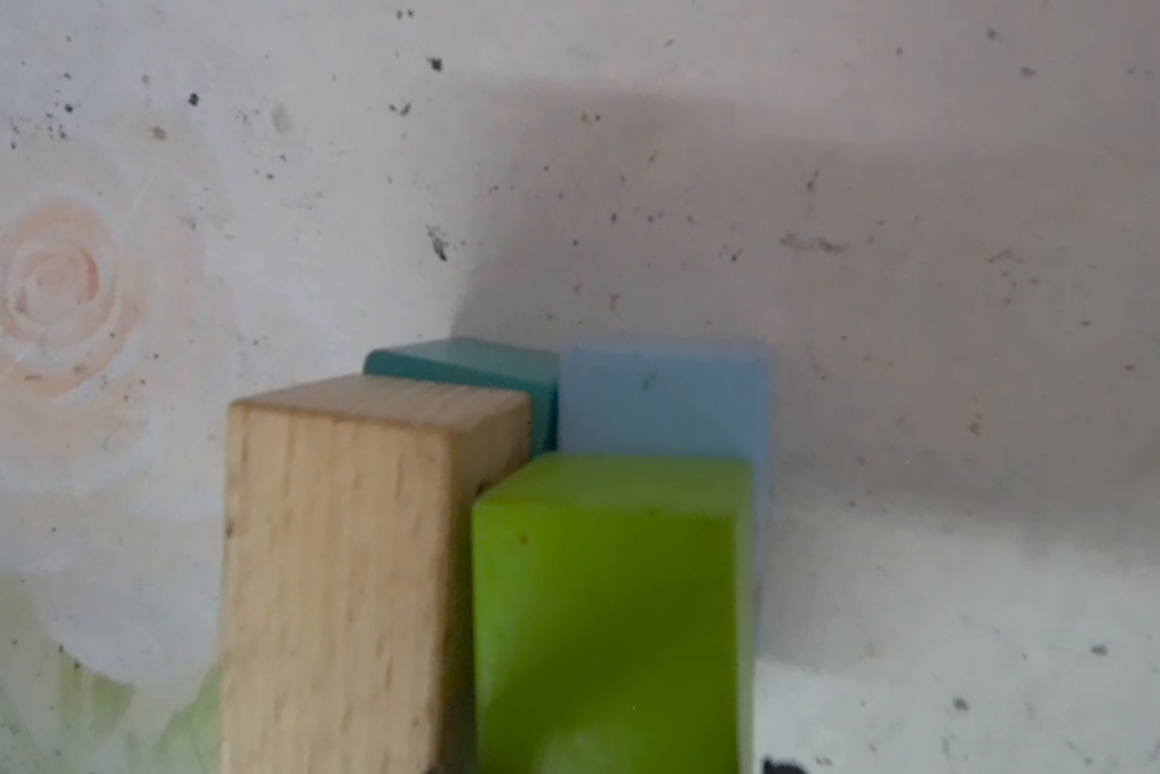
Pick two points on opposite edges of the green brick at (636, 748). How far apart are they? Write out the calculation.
Real size: about 2.9 cm
Opposite edges: (479, 748), (749, 748)
Size in the image = 749 - 479 = 270 px
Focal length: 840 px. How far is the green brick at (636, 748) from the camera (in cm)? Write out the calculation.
Depth = focal length * real size / size in the image = 840 * 2.9 / 270 = 9.0 cm
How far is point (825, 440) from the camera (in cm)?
14.2
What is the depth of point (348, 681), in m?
0.097
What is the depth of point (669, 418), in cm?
11.8
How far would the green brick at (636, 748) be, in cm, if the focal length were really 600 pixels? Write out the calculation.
Depth = focal length * real size / size in the image = 600 * 2.9 / 270 = 6.4 cm
